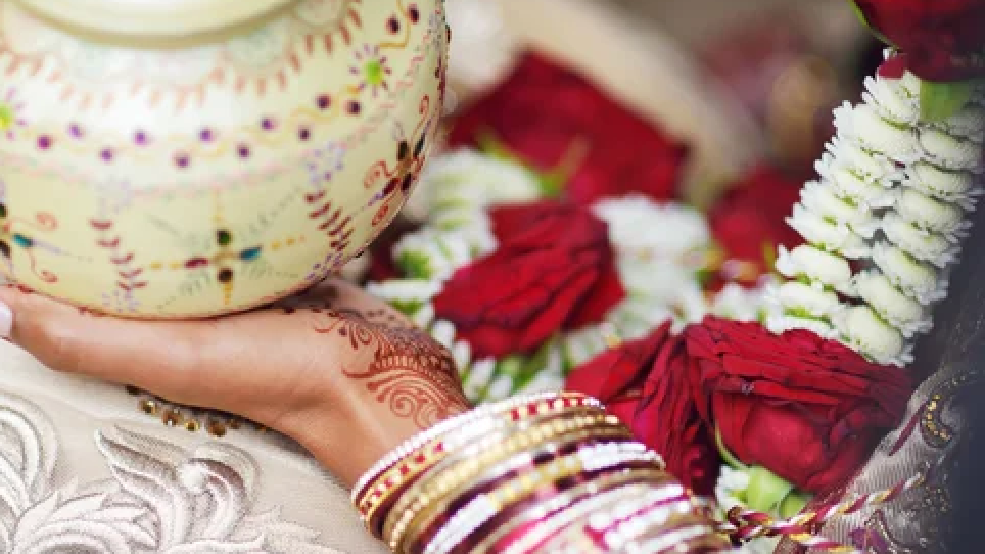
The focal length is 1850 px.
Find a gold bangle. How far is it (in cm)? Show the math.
Position in the image: (456, 440)
Opposite edges: (356, 499), (587, 401)
Apparent size = √((587 - 356)² + (499 - 401)²) = 251 px
Real size ≈ 6.5 cm
Distance = focal length × real size / apparent size = 1850 × 6.5 / 251 = 47.9 cm
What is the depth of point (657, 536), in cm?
46.5
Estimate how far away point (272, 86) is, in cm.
44.9
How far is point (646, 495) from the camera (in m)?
0.47
